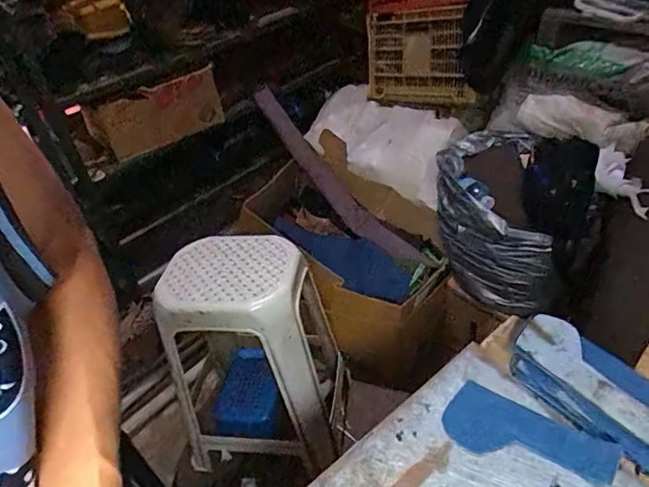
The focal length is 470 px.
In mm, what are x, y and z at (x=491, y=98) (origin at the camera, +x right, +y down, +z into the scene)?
(499, -433, 1415)

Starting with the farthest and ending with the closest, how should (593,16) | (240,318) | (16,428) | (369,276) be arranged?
(369,276) > (593,16) > (240,318) > (16,428)

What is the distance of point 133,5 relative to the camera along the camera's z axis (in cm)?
128.2

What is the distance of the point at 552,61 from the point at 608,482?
1162 millimetres

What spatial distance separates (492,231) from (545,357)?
0.830 meters

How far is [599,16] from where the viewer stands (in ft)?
3.706

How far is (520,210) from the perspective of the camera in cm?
136.9

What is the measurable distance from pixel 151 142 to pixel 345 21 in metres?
0.843

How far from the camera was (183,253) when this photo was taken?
116.4cm

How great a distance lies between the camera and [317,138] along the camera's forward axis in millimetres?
1722

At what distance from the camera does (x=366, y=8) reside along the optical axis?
1.692 meters

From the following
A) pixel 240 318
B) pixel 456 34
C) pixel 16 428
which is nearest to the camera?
pixel 16 428

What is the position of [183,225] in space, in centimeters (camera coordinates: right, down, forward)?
(-52.8, -6.6, 177.2)

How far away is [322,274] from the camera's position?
4.546 feet

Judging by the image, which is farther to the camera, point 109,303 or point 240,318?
point 240,318

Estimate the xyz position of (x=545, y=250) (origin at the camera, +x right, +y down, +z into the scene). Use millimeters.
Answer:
(548, 17, 1172)

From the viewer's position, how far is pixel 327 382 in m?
1.428

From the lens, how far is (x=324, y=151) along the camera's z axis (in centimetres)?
173.1

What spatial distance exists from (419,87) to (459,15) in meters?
0.359

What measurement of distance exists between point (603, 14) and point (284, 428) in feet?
4.494

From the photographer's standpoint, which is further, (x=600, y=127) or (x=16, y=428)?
(x=600, y=127)

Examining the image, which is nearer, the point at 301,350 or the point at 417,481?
the point at 417,481

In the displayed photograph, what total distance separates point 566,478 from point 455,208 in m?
0.953
